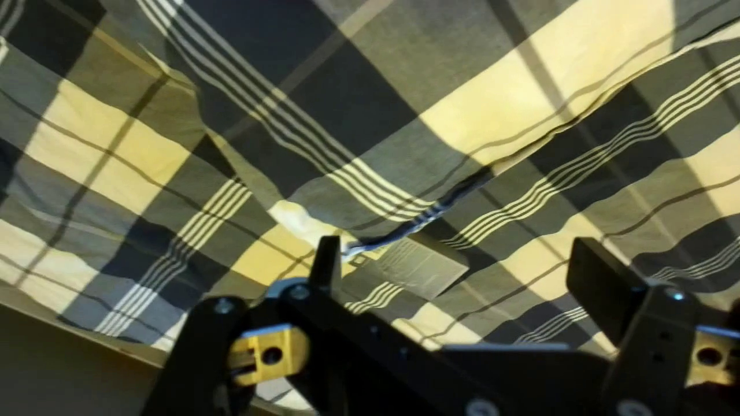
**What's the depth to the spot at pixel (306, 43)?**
10.3 inches

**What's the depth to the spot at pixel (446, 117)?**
11.4 inches

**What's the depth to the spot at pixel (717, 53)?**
19.6 inches

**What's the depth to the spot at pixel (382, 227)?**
16.2 inches

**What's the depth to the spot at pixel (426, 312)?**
31.4 inches

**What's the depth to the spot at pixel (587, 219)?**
25.7 inches

